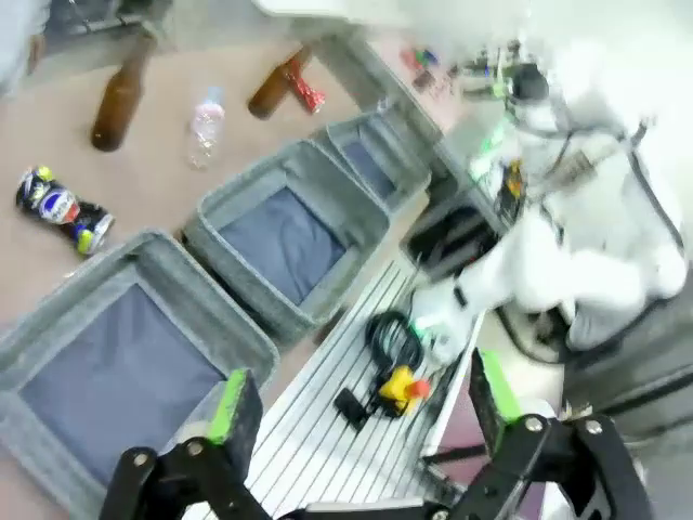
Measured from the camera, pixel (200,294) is 0.433m away.
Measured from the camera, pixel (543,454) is 0.085m away.
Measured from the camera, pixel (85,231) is 0.372m away.
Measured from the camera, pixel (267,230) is 0.621m away.
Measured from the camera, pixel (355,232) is 0.715m away.
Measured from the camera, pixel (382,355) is 0.862m away.
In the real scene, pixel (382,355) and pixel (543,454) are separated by 0.792m, point to point.
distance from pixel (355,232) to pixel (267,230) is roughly 0.171m
